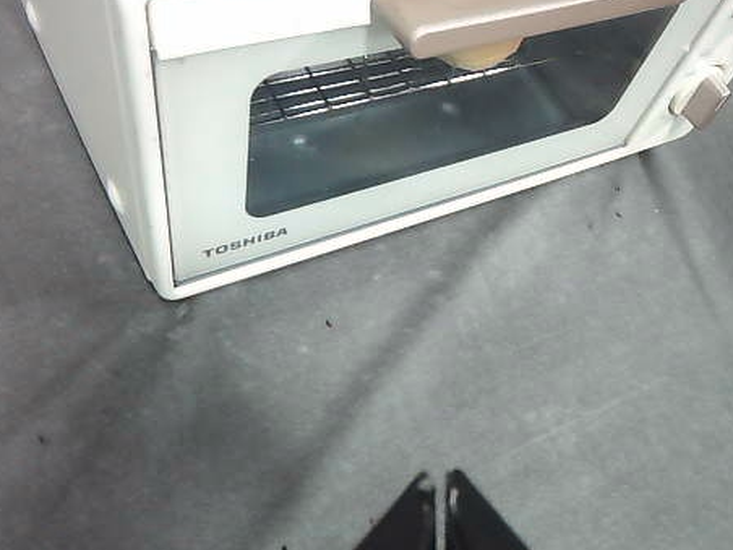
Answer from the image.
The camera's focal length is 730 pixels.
[request] distance left right from fingers to the oven at 91,25 (centimeters)? Just the number. Positive means left.
[reply] +11.9
[request] Project the fingertip-to-oven at 91,25 vector onto the approach axis: how long is it (centimeters)? Just the number.
[reply] 16.3
[request] In the end effector frame, what up/down move lines me up with the oven at 91,25 (centimeters)? Just the number. Positive means up.
[reply] +7.6
